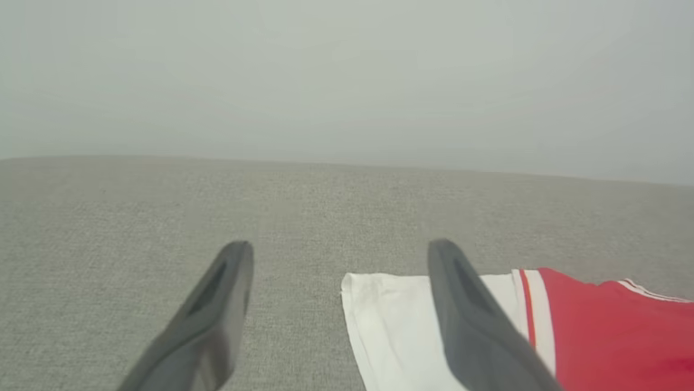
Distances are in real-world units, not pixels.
Input: Give me the direct distance from the spot at pixel (327, 145) to the spot at pixel (227, 96).
Output: 144mm
Input: Judging by depth only, is the spot at pixel (532, 138) nearer to the viewer than the spot at pixel (365, 245)? (yes/no)
Output: No
Input: What depth would a depth sensor at the camera report for the spot at pixel (227, 96)?
Output: 581mm
Input: What's the extra depth of the spot at pixel (327, 145) beyond the spot at pixel (46, 191)?
Output: 237mm
Input: If you stretched a string from the spot at pixel (603, 38) straight to the spot at pixel (365, 245), how long would it be?
Output: 454mm
Input: Please estimate how far the spot at pixel (532, 138) lies from the spot at pixel (46, 191).
Output: 581mm
Input: Depth of the spot at pixel (603, 38) from the viewer?
Output: 563mm
